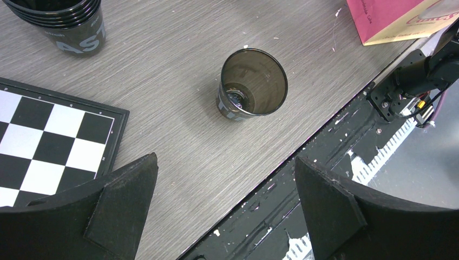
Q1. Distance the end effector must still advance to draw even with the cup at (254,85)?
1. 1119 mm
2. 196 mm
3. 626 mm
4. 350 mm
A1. 2

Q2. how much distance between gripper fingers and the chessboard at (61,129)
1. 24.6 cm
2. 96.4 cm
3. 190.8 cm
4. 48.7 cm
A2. 1

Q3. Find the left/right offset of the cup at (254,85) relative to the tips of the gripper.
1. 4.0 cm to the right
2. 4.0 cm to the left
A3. 1

